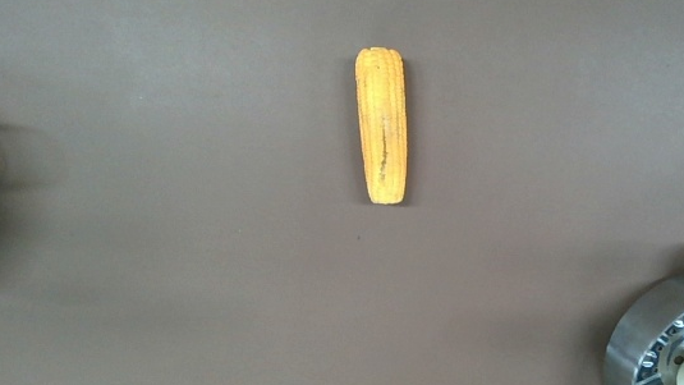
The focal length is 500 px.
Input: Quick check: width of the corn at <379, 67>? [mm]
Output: The corn at <379, 67>: about 46 mm.
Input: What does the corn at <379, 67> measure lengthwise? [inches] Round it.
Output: It comes to about 6 in.
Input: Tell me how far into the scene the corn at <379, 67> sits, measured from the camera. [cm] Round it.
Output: The camera is 48 cm from the corn at <379, 67>.
